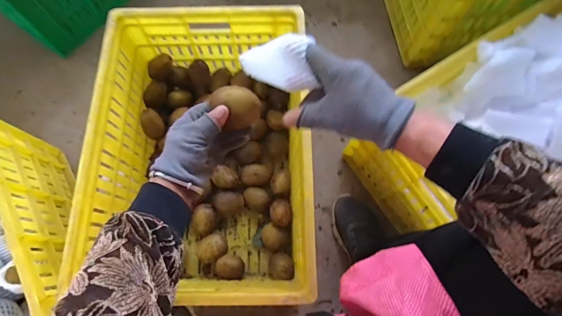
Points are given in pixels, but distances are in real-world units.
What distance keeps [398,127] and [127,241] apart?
27.6 centimetres

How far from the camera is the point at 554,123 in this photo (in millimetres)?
531

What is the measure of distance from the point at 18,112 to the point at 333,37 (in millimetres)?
814

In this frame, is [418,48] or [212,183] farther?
[418,48]

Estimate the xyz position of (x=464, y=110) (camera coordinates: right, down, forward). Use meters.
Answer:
(0.326, -0.086, 0.594)

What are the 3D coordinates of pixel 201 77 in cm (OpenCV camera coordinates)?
(-17.8, -17.8, 71.0)

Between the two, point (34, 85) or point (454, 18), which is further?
point (34, 85)

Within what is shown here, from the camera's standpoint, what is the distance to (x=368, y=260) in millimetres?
512

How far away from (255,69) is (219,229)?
0.421 metres

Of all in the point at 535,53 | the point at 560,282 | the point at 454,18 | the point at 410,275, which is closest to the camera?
the point at 560,282

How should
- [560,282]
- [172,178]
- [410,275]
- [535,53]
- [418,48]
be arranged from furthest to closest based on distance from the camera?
[418,48] → [535,53] → [410,275] → [172,178] → [560,282]

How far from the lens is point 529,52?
529mm

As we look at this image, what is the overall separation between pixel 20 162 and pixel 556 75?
3.018ft

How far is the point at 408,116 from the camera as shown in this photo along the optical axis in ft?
1.013

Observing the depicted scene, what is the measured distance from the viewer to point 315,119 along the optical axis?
0.324 metres

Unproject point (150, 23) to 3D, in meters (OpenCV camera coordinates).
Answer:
(-0.245, -0.251, 0.592)

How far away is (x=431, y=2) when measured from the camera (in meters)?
0.689

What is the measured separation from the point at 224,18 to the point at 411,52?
477mm

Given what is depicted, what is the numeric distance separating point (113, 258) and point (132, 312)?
5.0cm

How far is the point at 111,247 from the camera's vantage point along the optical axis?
30.2 cm

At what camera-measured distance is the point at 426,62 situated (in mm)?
822

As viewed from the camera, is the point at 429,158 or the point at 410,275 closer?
the point at 429,158

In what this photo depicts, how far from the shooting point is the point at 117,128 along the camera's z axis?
1.892 ft
